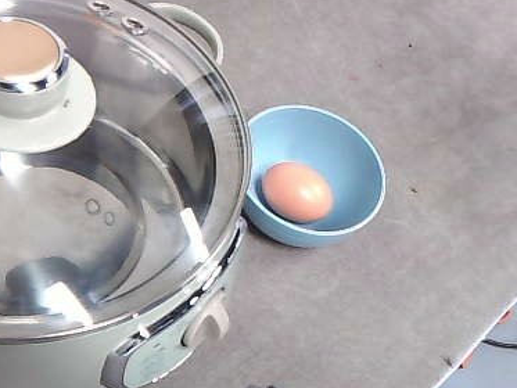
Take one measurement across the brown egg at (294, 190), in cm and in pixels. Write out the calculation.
True size ≈ 5.6 cm
Edges: (270, 166), (321, 217)
Apparent size = sqrt((321 - 270)^2 + (217 - 166)^2) = 72 px
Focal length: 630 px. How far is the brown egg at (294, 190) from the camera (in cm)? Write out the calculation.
Depth = focal length * true size / apparent size = 630 * 5.6 / 72 = 49.0 cm
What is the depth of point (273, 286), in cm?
48.1
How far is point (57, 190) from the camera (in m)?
0.42
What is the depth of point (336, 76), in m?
0.60
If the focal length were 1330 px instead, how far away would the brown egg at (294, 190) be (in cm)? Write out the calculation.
Depth = focal length * true size / apparent size = 1330 * 5.6 / 72 = 103.4 cm
